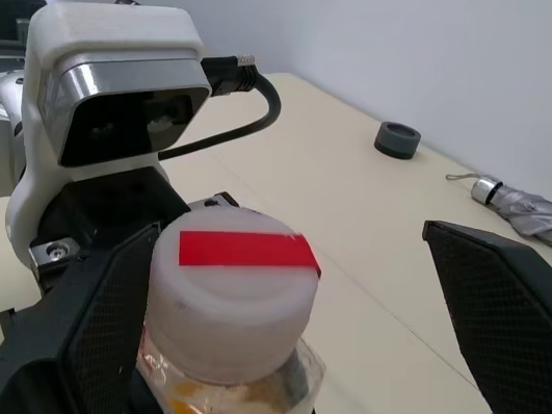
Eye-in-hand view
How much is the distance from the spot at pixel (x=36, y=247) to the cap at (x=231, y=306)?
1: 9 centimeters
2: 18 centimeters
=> 1
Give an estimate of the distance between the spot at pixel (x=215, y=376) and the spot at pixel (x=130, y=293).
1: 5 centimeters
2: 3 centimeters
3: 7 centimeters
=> 2
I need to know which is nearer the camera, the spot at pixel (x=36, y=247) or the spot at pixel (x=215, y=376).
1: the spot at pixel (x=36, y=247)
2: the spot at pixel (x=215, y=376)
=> 2
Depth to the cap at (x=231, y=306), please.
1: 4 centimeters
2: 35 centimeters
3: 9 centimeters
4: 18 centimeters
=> 3
